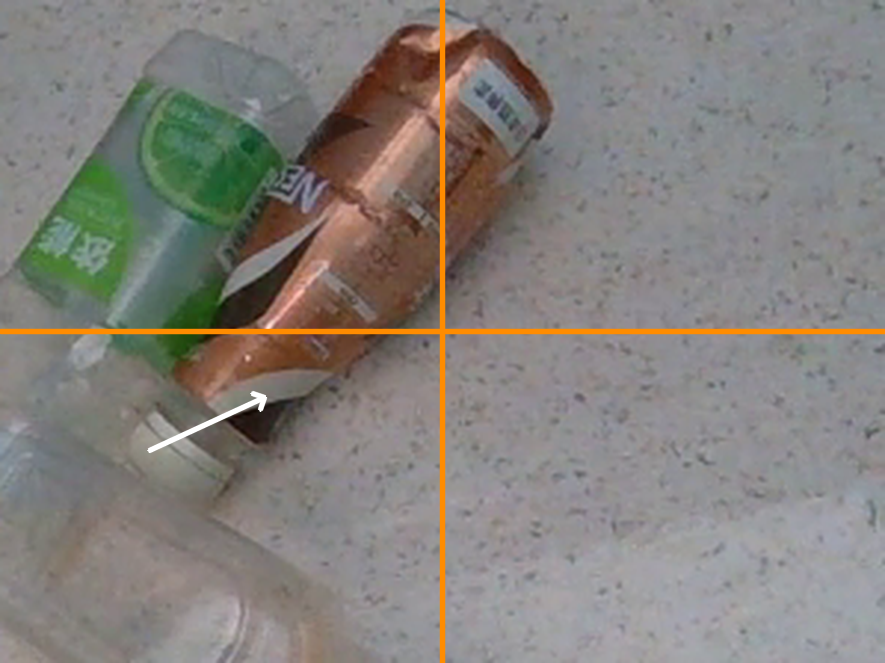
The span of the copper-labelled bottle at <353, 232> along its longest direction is 134 mm.
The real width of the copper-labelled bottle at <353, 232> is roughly 55 mm.
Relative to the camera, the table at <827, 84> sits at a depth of 368 mm.
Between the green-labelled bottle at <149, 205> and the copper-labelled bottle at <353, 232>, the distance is 64 mm.
